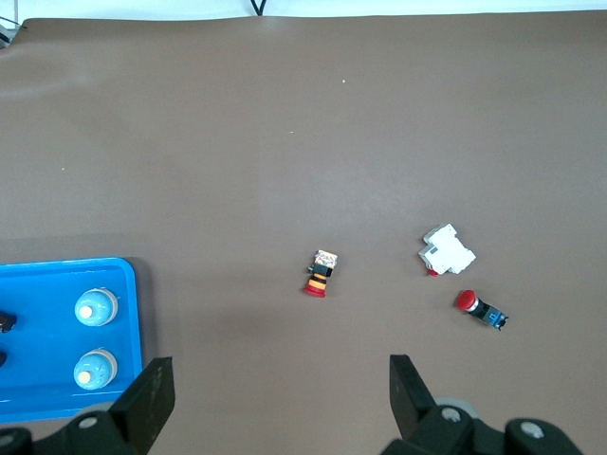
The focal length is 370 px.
- What's the distance from my viewpoint to pixel [177, 201]?
- 64.1cm.
- Give me the depth of pixel [337, 240].
- 64.3cm.
- How far is pixel [22, 16] from me, looking through this camera?
- 63.9cm.
